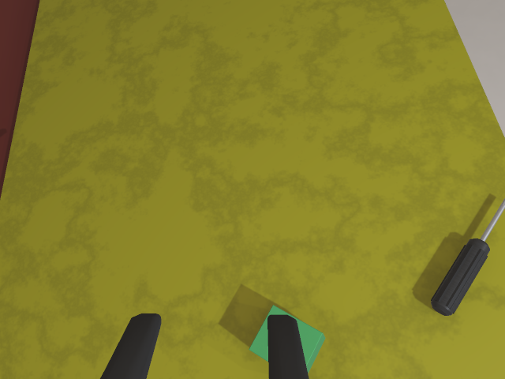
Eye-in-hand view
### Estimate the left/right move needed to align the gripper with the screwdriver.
right 7.9 inches

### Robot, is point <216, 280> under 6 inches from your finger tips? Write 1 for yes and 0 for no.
0

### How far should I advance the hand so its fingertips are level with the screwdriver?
roughly 9.8 inches

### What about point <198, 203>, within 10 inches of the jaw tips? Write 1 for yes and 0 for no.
0

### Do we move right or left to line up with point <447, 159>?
right

